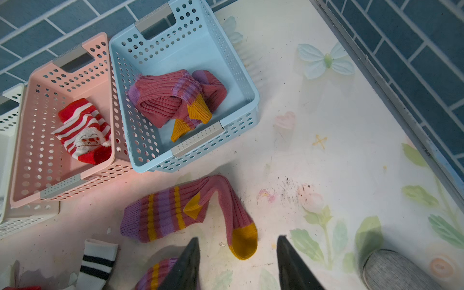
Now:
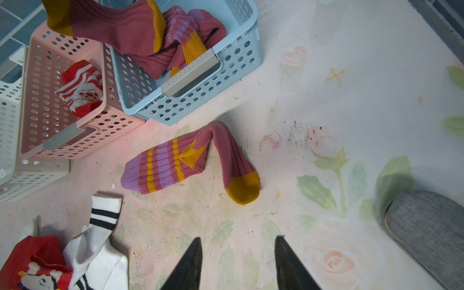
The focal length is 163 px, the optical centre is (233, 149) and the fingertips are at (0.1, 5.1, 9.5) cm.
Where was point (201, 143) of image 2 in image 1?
[204, 196]
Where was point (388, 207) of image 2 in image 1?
[365, 263]
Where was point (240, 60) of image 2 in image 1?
[241, 124]
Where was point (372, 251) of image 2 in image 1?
out of view
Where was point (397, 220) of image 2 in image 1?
[372, 277]
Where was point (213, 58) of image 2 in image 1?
[220, 129]
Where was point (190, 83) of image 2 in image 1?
[196, 142]
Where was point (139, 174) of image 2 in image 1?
[140, 221]
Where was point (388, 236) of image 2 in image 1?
[366, 288]
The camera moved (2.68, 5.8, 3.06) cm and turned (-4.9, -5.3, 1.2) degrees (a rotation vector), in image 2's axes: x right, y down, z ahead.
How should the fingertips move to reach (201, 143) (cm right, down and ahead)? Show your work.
Match in image 1: (204, 196)
Lens distortion: small, but non-square pixels can throw off triangulation
Depth by eye ≈ 22.6 cm
Right of the camera = (x - centre x) × depth / focal length = (201 - 233) × 22.6 / 163 = -4.4 cm
Down from the camera = (y - centre y) × depth / focal length = (143 - 149) × 22.6 / 163 = -0.8 cm
From the fingertips = (right, down, depth) - fingertips = (-4.4, -0.8, 22.6) - (0.1, 5.1, 9.5) = (-4.5, -5.9, 13.1) cm
If I closed now, would that point be between the fingertips? no
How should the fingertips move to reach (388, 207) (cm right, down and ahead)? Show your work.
Match in image 1: (365, 263)
Lens distortion: small, but non-square pixels can throw off triangulation
Depth by eye ≈ 17.1 cm
Right of the camera ≈ 16.4 cm
Down from the camera ≈ 5.6 cm
From the fingertips = (right, down, depth) - fingertips = (16.4, 5.6, 17.1) - (0.1, 5.1, 9.5) = (16.3, 0.5, 7.6) cm
If I closed now, would that point be between the fingertips? no
